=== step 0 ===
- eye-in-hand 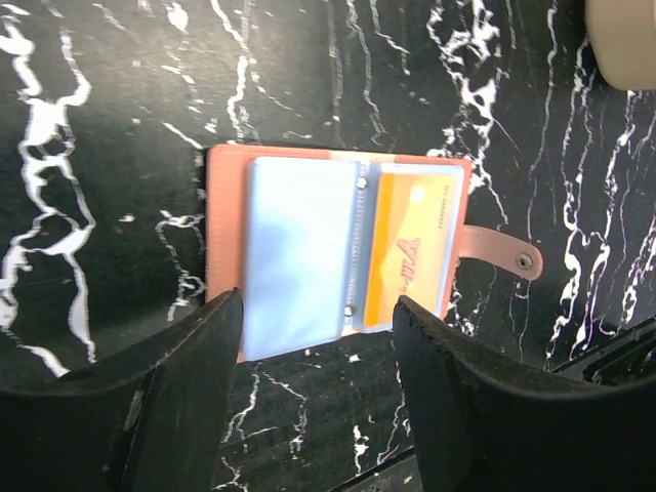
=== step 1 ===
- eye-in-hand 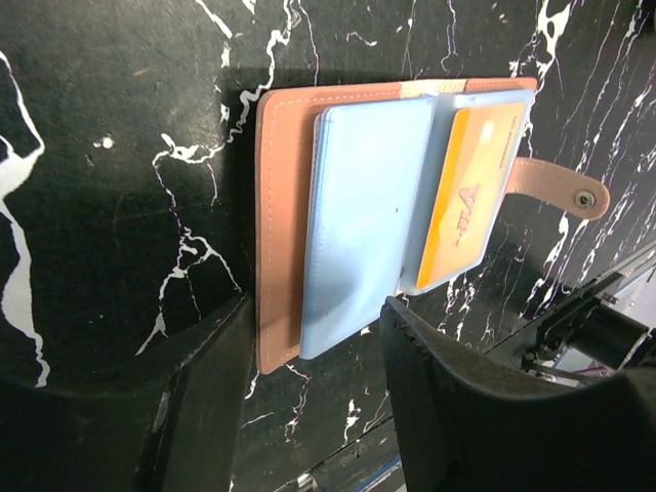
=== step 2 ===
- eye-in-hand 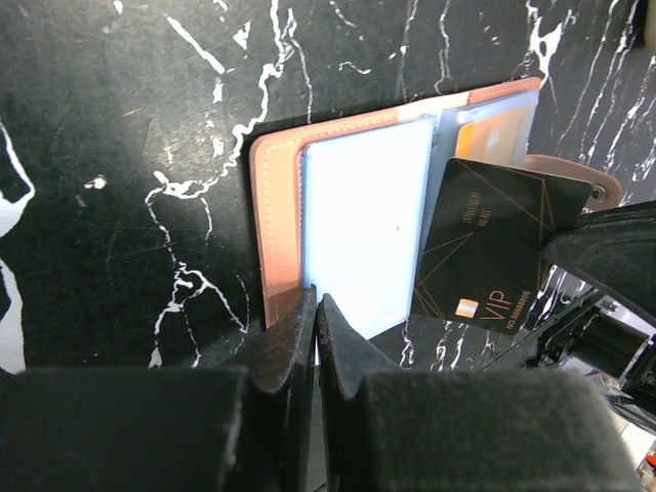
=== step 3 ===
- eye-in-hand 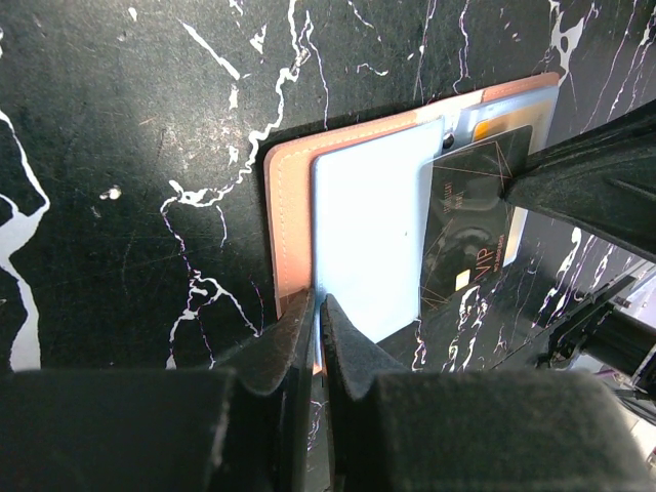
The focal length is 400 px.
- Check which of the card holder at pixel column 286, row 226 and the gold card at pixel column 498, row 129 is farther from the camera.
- Farther: the gold card
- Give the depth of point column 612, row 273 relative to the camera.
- Somewhere near 0.443 m.
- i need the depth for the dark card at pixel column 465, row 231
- Depth: 0.181 m.
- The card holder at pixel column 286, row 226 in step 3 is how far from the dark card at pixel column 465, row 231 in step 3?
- About 0.093 m, straight-line.
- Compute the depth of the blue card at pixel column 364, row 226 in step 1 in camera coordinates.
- The blue card at pixel column 364, row 226 in step 1 sits about 0.144 m away.
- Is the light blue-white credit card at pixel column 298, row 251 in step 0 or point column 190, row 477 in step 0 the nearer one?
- Point column 190, row 477 in step 0, I think.
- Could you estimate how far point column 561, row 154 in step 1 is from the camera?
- It's 0.256 m away.
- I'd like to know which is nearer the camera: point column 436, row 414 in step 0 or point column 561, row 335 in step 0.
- It looks like point column 436, row 414 in step 0 is nearer.
